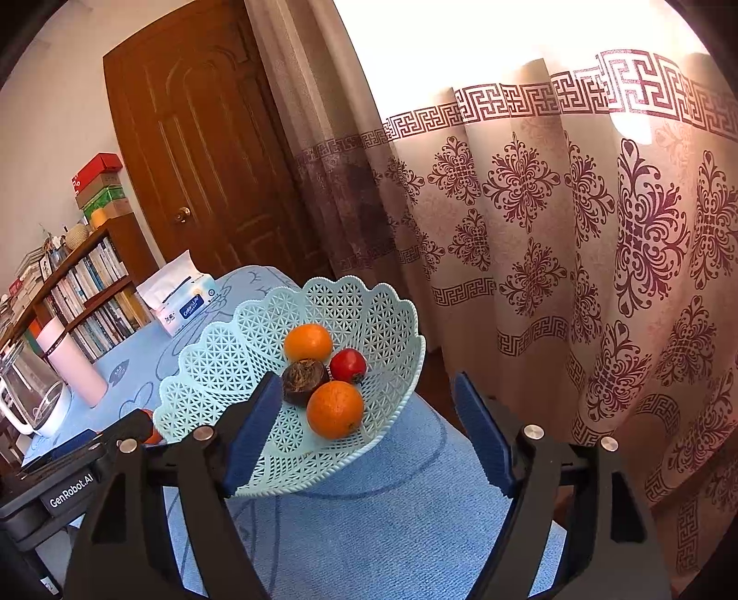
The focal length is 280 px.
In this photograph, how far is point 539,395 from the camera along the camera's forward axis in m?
0.524

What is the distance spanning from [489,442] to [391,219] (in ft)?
2.800

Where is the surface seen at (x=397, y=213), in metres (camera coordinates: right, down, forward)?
(0.099, -0.278, 0.856)

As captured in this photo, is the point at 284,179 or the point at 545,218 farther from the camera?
the point at 284,179

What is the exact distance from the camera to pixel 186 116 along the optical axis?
88.5 centimetres

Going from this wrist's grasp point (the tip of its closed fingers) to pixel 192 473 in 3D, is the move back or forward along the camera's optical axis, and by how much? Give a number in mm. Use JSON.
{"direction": "back", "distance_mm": 77}

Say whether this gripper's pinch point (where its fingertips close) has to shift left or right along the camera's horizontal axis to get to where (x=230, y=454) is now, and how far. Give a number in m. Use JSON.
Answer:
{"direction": "left", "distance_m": 0.039}

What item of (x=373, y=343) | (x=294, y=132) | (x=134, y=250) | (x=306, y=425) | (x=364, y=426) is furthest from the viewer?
(x=134, y=250)

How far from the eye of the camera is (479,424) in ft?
0.273

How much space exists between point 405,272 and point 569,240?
63.1 cm

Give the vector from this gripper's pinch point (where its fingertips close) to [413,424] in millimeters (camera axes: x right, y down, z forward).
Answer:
(31, 45, 46)

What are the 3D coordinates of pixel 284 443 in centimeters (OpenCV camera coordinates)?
(-6.0, 10.4, 18.5)

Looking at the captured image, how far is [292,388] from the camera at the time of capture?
0.659 feet

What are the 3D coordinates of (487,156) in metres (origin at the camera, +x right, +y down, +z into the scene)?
(0.158, -0.190, 0.310)

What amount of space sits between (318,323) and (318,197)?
0.736 meters

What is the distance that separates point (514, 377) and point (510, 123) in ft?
1.486

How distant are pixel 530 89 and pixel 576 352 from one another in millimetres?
395

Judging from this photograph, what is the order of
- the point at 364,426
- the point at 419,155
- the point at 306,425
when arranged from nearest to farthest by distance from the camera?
the point at 364,426 → the point at 306,425 → the point at 419,155

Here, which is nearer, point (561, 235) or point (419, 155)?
point (561, 235)

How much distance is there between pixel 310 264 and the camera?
4.466 ft

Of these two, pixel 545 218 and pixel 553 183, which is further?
pixel 545 218

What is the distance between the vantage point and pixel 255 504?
145 millimetres

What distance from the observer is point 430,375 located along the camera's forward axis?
1004 millimetres

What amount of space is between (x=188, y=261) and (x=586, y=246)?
2.068 feet

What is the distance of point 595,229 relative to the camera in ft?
0.782

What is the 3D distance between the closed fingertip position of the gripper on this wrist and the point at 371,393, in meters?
0.080

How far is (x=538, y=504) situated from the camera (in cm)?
4.3
